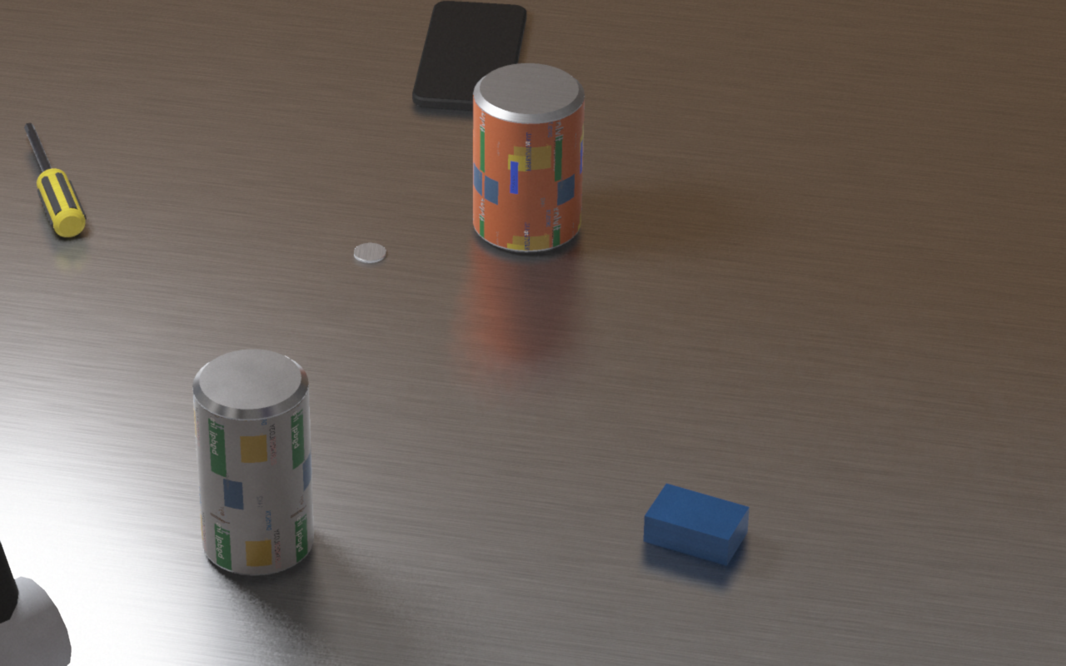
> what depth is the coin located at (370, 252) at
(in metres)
Looks like 2.06 m.
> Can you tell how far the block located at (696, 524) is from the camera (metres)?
Estimated at 1.80 m.
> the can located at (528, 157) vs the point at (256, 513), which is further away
Looks like the can located at (528, 157).
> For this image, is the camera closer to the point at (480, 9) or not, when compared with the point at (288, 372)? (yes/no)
no
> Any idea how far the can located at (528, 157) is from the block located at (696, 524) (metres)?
Roughly 0.33 m in a straight line.
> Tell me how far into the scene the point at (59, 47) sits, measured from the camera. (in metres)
It's about 2.28 m away.
